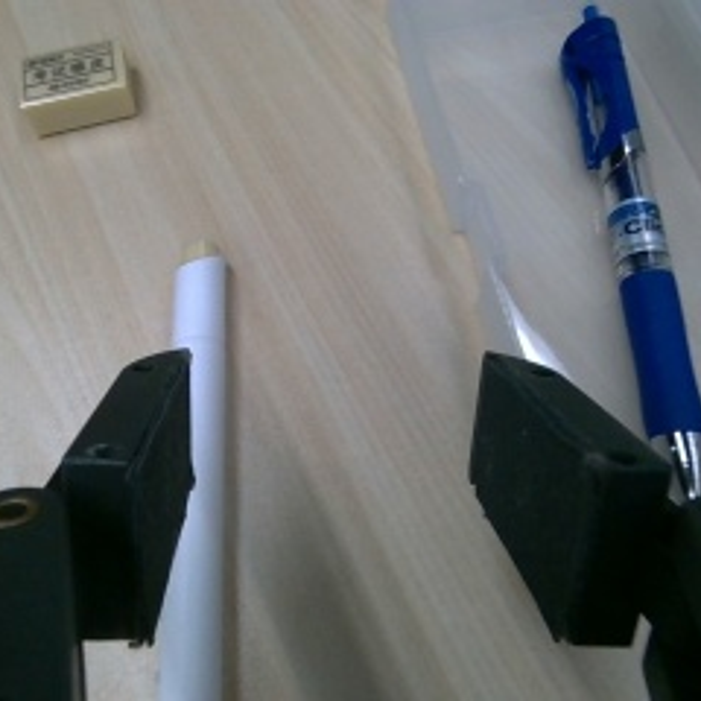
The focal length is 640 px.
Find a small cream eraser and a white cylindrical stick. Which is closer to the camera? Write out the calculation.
Small cream eraser: pixel (77, 80), depth: about 18.7 cm
White cylindrical stick: pixel (191, 620), depth: about 12.4 cm
Compare the depths: 12.4 < 18.7
Answer: white cylindrical stick
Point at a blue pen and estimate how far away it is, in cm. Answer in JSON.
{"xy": [591, 56], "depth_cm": 17.6}
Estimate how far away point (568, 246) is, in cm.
16.3
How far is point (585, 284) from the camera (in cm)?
15.8
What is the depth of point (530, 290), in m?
0.16
